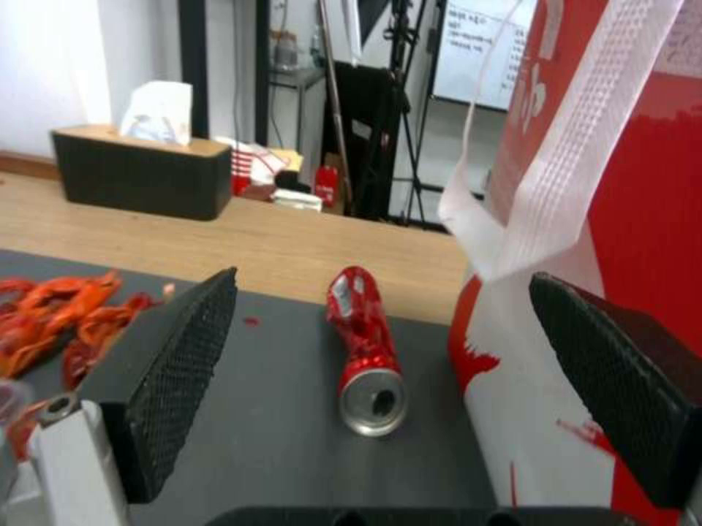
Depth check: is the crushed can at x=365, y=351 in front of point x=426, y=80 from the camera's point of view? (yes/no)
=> yes
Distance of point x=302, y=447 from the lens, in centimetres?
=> Looks like 27.0cm.
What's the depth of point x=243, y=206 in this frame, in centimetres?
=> Maybe 60.5cm.
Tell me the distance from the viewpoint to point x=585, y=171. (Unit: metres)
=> That's 0.104m.
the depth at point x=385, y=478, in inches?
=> 10.2in, roughly.
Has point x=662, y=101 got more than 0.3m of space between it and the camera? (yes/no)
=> no
